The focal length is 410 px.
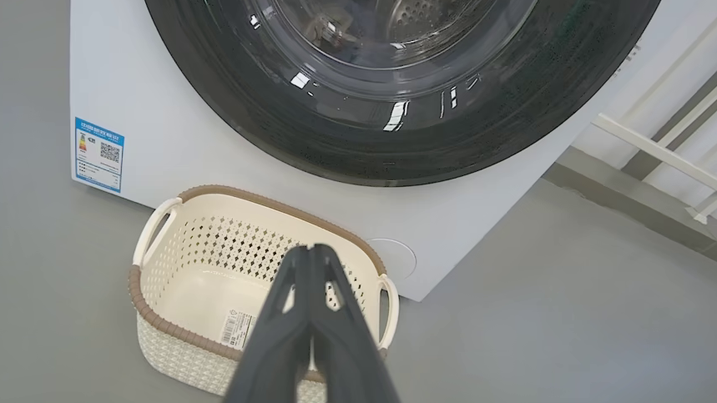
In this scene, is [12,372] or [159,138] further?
[159,138]

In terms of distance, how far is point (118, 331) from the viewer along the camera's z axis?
0.452 metres

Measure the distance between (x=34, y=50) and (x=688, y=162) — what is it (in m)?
1.881

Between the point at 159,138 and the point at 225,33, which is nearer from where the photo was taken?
the point at 225,33

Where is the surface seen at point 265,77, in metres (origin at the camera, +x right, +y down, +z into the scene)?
(-0.096, -0.128, 0.410)

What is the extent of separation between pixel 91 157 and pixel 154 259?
19.8cm

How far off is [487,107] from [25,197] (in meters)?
0.592

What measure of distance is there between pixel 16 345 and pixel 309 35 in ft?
1.478

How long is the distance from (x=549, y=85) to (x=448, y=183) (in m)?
0.168

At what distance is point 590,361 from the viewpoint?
2.616 ft

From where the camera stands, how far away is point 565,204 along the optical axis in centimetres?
129.8

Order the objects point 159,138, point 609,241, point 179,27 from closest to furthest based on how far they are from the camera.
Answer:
point 179,27
point 159,138
point 609,241

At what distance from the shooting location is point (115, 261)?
0.507 meters

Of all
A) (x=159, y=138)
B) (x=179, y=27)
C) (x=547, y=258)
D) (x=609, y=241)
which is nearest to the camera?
(x=179, y=27)

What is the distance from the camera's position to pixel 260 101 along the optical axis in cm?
41.8

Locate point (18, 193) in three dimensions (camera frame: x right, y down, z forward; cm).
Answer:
(-45.9, -0.9, 50.3)

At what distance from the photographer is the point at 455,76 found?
43.5 cm

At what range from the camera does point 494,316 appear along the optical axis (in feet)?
2.498

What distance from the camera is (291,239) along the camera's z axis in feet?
1.784

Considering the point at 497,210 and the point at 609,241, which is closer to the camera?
the point at 497,210

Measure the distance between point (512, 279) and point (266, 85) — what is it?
0.681 metres

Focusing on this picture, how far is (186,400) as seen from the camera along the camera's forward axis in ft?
1.420

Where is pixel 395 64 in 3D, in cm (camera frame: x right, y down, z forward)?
(3.9, -14.9, 44.6)
